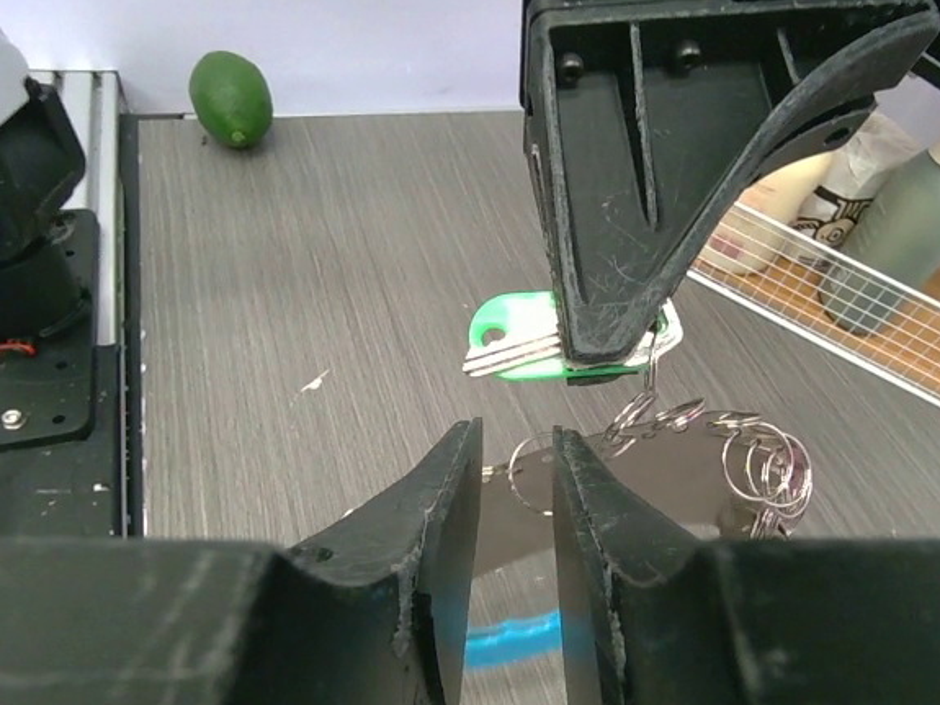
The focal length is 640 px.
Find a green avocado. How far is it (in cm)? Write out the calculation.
Location: (231, 95)
Endpoints: (231, 53), (231, 146)
Span in the image = 146 - 53 = 93 px
Physical span ~ 7.7 cm
Depth = focal length * physical span / span in the image = 640 * 7.7 / 93 = 53.0 cm
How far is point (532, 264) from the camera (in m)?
0.522
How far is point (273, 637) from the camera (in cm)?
3.8
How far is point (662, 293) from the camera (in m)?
0.148
